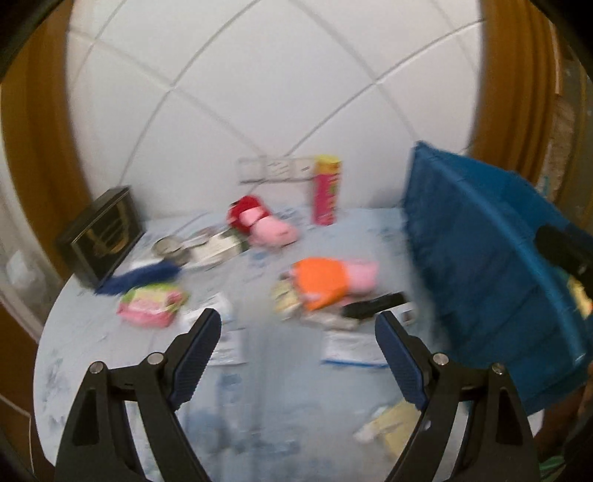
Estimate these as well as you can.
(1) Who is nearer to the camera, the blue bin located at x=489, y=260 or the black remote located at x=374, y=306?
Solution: the blue bin
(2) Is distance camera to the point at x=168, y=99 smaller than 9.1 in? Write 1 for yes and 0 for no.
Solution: 0
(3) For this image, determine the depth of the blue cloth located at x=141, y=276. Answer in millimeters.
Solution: 455 mm
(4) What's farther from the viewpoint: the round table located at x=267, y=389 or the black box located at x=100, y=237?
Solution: the black box
